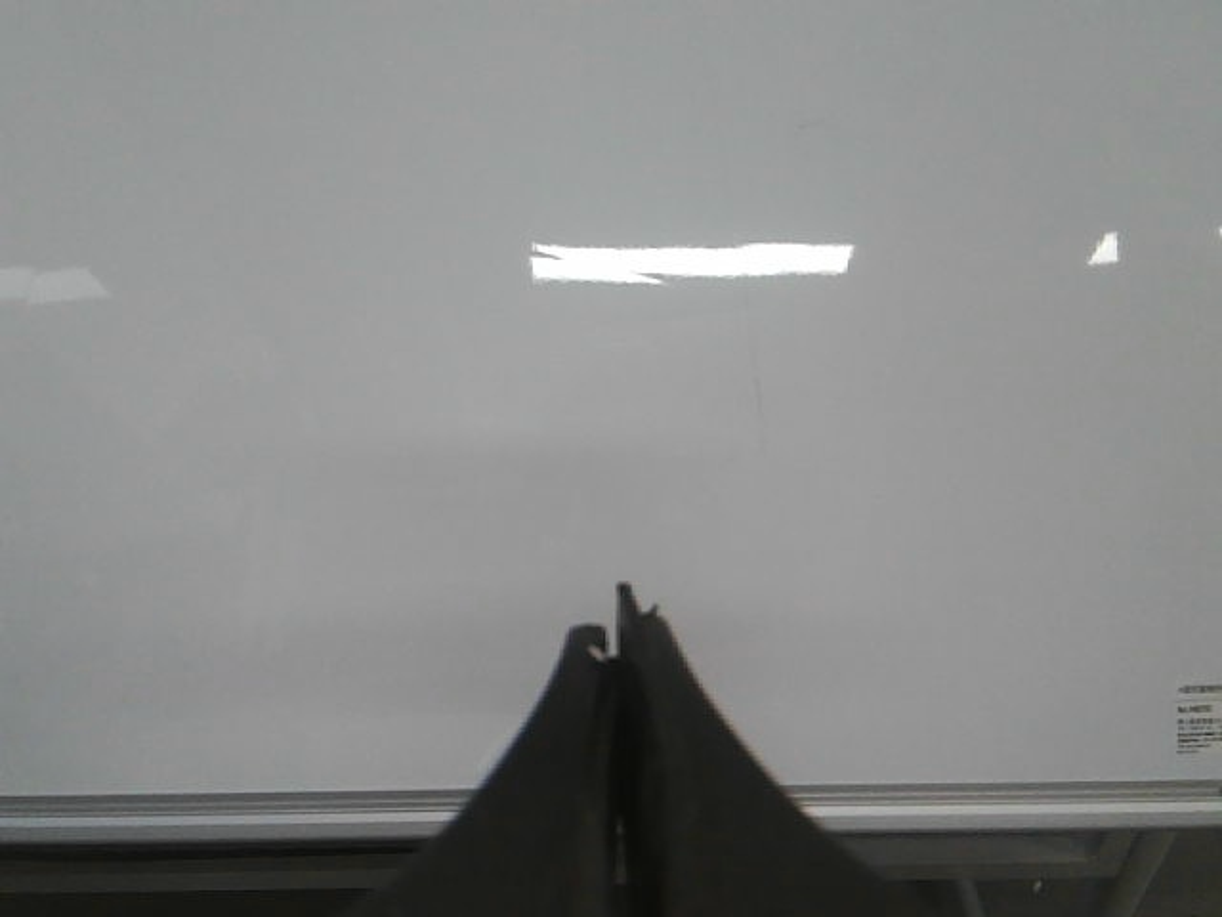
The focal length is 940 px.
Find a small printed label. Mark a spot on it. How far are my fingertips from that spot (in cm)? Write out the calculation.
Where the fingertips would meet: at (629, 694), depth ≈ 11.7 cm
Small printed label: at (1200, 721), depth ≈ 36.0 cm
Forward = object depth - fingertip depth = 36.0 - 11.7 = 24.3 cm
Right of the fingertips ≈ 22.3 cm
Down from the fingertips ≈ 7.6 cm
Distance = √(forward² + right² + down²) = √(24.3² + 22.3² + 7.6²) = 33.8 cm
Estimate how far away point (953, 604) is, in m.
0.35
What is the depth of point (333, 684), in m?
0.36
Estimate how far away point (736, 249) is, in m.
0.34
